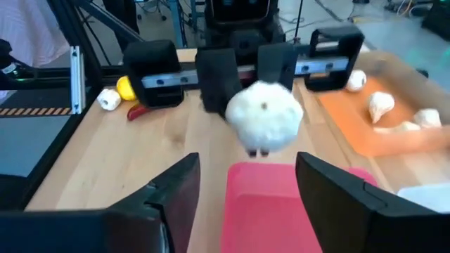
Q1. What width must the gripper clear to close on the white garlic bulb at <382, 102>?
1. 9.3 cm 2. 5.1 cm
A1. 2

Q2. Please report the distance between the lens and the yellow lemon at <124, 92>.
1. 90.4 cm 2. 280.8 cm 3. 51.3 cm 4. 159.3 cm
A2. 3

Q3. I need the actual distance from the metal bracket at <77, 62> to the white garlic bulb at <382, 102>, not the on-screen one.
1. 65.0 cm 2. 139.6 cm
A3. 1

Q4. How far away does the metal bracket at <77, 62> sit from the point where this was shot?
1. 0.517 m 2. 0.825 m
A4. 1

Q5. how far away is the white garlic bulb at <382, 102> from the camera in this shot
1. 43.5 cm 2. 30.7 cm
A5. 1

